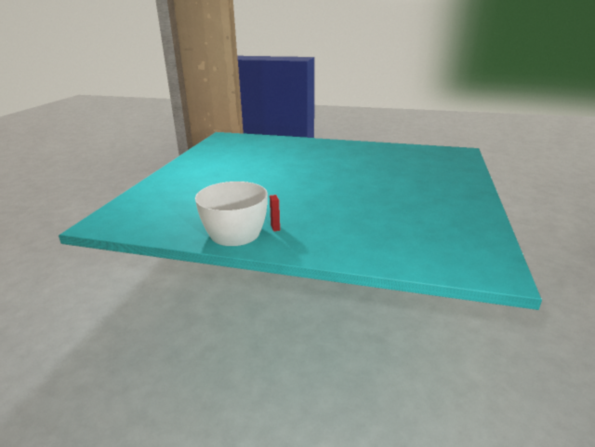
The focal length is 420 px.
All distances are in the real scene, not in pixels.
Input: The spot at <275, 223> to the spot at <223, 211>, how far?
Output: 17.6 cm
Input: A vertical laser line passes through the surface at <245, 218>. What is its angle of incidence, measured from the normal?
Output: 83°
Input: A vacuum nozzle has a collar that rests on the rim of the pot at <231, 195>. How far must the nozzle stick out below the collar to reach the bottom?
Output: 10.9 cm
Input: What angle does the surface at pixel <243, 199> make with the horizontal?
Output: 78°
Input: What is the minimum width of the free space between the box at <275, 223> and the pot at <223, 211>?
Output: 1.1 cm
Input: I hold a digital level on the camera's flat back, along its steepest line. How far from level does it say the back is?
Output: 62°
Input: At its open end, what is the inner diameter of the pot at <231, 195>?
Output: 17.9 cm
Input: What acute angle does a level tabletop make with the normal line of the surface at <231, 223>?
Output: 9°
